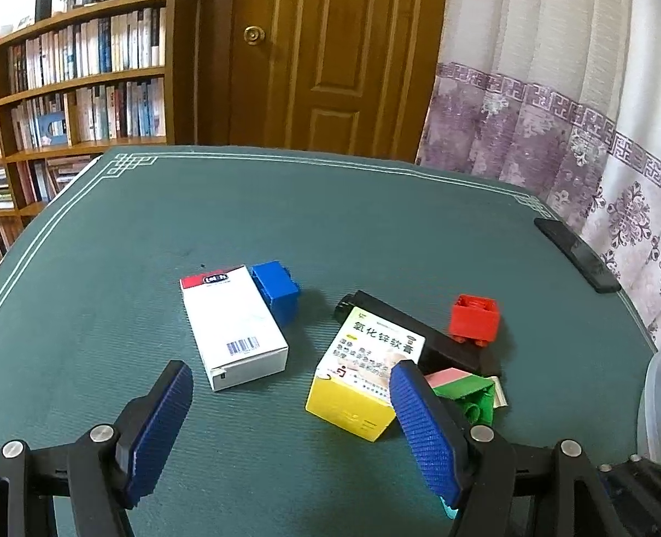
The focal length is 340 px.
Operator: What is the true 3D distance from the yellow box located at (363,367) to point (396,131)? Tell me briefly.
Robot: About 123.2 cm.
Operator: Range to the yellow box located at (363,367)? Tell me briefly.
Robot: Approximately 15.8 cm.
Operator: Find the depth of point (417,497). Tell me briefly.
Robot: About 14.6 cm from the camera.
